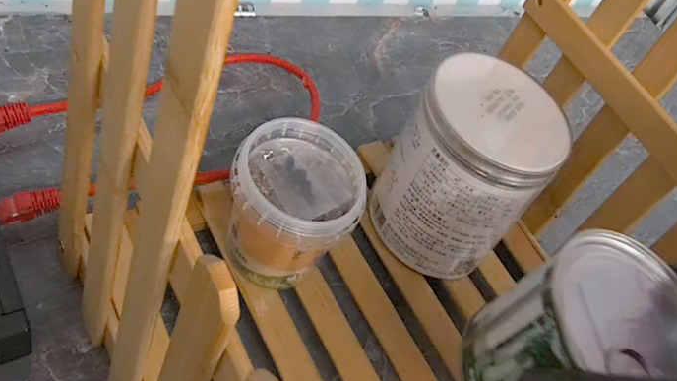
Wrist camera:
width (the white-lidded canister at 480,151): 0.078 m
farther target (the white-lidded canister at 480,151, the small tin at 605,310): the white-lidded canister
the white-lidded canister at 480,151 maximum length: 0.127 m
